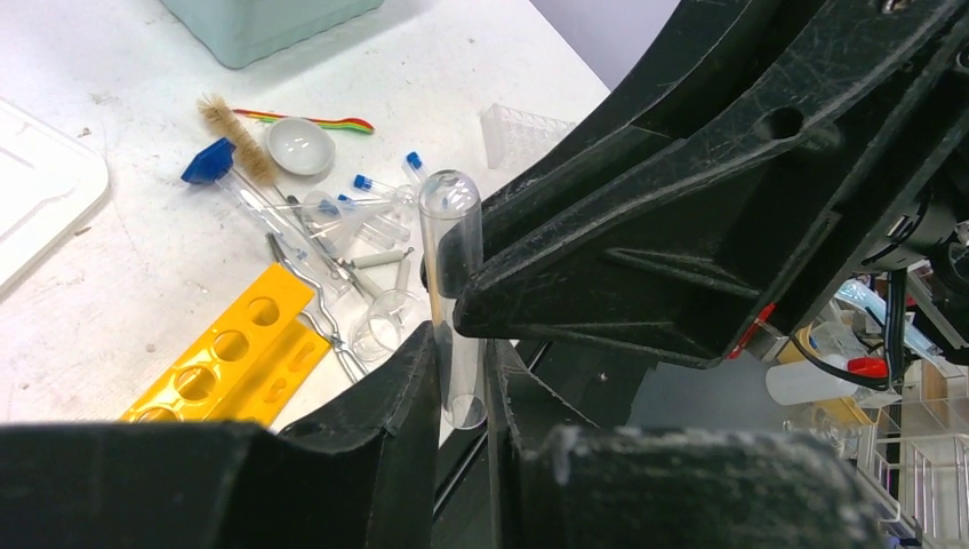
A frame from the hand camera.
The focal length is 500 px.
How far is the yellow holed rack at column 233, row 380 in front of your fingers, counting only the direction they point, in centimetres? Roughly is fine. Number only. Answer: 7
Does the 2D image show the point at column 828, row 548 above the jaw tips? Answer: no
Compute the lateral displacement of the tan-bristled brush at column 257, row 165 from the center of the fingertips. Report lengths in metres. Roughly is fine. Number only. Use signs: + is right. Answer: -0.21
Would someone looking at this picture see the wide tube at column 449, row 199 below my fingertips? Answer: no
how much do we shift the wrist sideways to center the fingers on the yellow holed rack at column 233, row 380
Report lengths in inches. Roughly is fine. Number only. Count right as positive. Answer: -6
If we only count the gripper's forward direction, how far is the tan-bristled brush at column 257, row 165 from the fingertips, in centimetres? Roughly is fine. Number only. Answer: 30
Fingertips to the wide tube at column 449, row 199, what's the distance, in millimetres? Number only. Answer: 59
